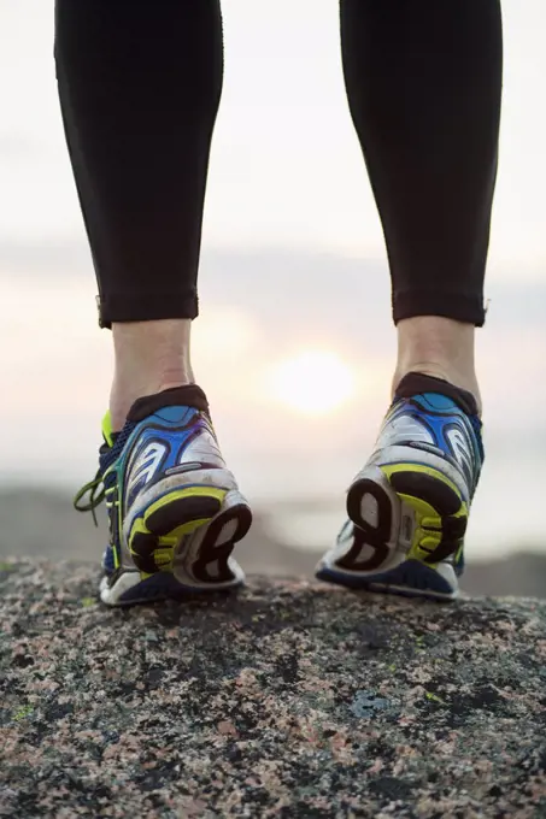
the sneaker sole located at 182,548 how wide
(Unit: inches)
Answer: approximately 3.4 inches
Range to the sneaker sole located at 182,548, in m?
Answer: approximately 0.954 meters
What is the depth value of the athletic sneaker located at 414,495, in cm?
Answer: approximately 91.6 centimeters
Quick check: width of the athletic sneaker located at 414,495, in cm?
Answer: approximately 9.5 centimeters
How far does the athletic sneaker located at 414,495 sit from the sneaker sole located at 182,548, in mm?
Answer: approximately 192 millimeters
